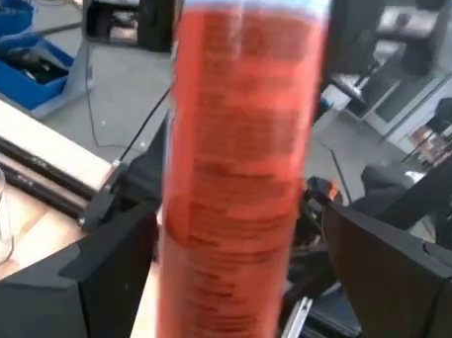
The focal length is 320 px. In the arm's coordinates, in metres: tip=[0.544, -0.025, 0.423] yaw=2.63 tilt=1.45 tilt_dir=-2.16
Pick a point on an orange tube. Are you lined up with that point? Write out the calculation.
Orange tube: at (245, 160)
Where the gripper would land, going straight down: (241, 218)
Error right in the picture ≈ -0.015 m
Error up in the picture ≈ -0.008 m (as if seen from straight overhead; perspective puts the point's pixel above the landing spot)
Picture right, in the arm's axes = (cos(yaw), sin(yaw)) = (cos(2.63), sin(2.63)) = (-0.872, 0.490)
Picture up, in the arm's axes = (-sin(yaw), cos(yaw)) = (-0.490, -0.872)
Move = error right × picture right + error up × picture up = -0.015 × (-0.872, 0.490) + (-0.008) × (-0.490, -0.872) = (0.017, 0.000) m
New position = tip + move = (0.544, -0.025) + (0.017, 0.000) = (0.561, -0.025) m
Length of the move = √(0.017² + 0.000²) = 0.017 m
Lined up (within 0.02 m)? 0.017 < 0.02, so yes
